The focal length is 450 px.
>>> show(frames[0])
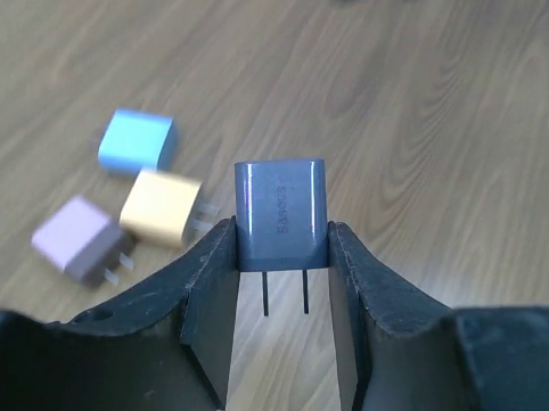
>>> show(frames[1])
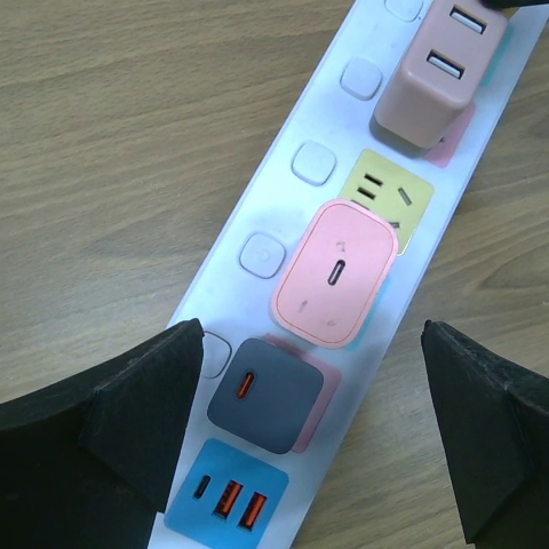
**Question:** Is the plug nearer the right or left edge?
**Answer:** right

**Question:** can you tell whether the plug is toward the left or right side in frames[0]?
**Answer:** left

